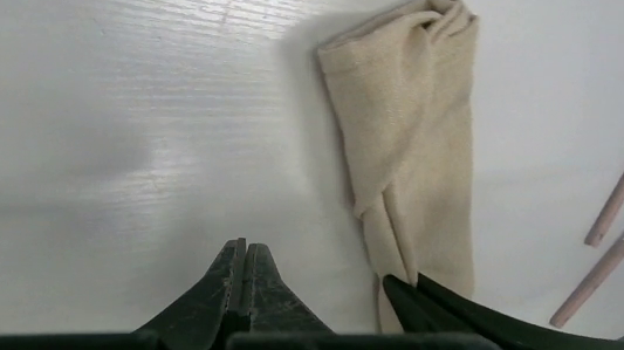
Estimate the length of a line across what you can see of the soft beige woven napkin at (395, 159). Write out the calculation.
Real size ~ 13.7 cm
Opposite edges: (393, 274), (398, 8)
Size in the image = sqrt((398 - 393)**2 + (274 - 8)**2) = 266 px
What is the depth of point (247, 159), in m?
0.206
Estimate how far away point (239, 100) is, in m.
0.194
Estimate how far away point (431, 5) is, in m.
0.226
